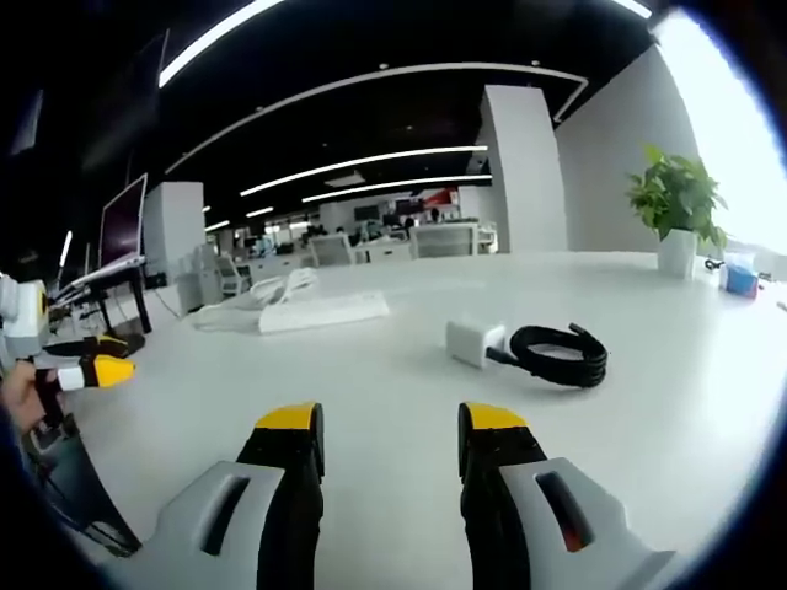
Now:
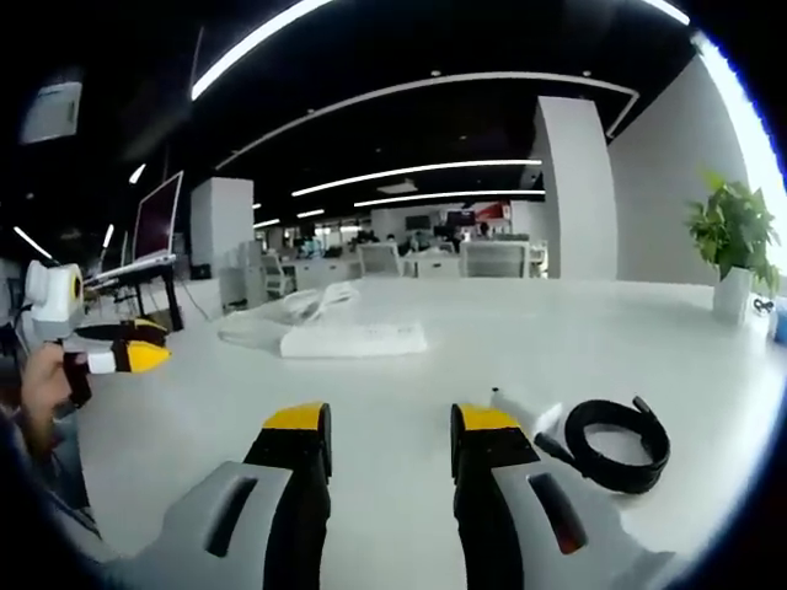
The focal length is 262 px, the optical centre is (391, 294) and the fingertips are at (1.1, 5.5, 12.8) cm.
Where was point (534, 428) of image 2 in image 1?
[483, 343]
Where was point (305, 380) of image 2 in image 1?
[282, 352]
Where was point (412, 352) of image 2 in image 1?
[377, 315]
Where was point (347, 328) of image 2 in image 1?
[316, 302]
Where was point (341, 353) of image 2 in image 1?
[314, 323]
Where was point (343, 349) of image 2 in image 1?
[316, 319]
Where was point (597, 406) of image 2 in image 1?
[536, 330]
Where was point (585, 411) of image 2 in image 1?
[526, 332]
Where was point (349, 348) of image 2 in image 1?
[321, 318]
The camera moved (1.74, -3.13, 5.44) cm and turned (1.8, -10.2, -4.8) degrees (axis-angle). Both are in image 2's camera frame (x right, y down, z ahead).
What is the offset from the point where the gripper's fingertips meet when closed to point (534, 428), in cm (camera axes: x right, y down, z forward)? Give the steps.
In image 1: (483, 343)
Lens distortion: too large to triangulate
Estimated depth ≈ 13.8 cm
Right of the camera ≈ 9.5 cm
Down from the camera ≈ 8.9 cm
Offset = (right, down, depth) - fingertips = (9.5, 8.9, 13.8) - (1.1, 5.5, 12.8) = (8.4, 3.4, 1.0) cm
Between the fingers? no
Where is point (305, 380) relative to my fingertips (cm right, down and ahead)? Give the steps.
In image 1: (282, 352)
Lens distortion: too large to triangulate
Estimated depth ≈ 28.9 cm
Right of the camera ≈ -10.3 cm
Down from the camera ≈ 10.3 cm
Offset = (right, down, depth) - fingertips = (-10.3, 10.3, 28.9) - (1.1, 5.5, 12.8) = (-11.4, 4.8, 16.1) cm
Between the fingers? no
